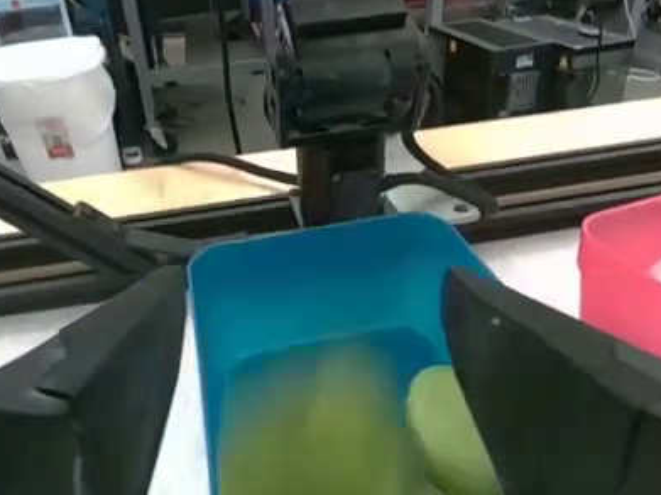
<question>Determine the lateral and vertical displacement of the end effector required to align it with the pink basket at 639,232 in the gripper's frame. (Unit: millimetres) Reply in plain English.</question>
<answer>To line the gripper up with the pink basket at 639,232 in its own frame, it should move 166 mm to the right and 52 mm down.</answer>
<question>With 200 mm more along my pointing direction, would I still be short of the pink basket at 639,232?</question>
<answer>Nope.</answer>
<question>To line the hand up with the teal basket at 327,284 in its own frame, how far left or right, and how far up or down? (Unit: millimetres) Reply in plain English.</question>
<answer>In the gripper's frame, pointing the fingers straight at the teal basket at 327,284 calls for a shift of 20 mm to the right and 84 mm down.</answer>
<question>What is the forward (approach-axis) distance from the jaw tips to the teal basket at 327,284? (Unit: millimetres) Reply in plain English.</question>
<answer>Moving straight along its axis, the tool tip reaches the level of the teal basket at 327,284 after 147 mm.</answer>
